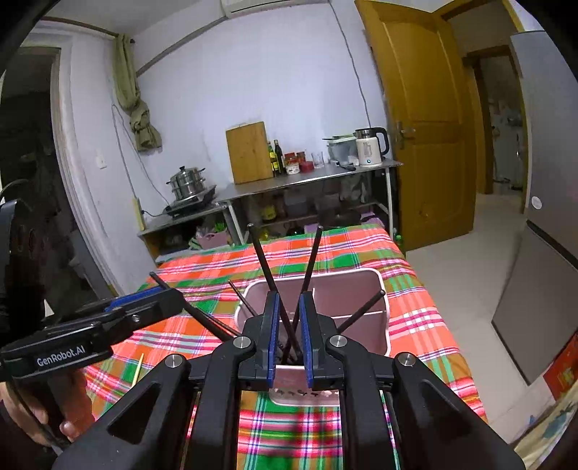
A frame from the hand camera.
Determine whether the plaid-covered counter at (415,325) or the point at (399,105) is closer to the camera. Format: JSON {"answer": "plaid-covered counter at (415,325)"}
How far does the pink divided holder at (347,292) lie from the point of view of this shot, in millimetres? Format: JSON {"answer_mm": 237}
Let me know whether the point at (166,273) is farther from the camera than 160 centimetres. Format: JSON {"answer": false}
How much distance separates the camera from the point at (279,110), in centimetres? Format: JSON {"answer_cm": 144.8}
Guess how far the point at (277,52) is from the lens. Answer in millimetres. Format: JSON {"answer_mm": 1229}
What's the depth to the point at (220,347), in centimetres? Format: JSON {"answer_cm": 7.3}
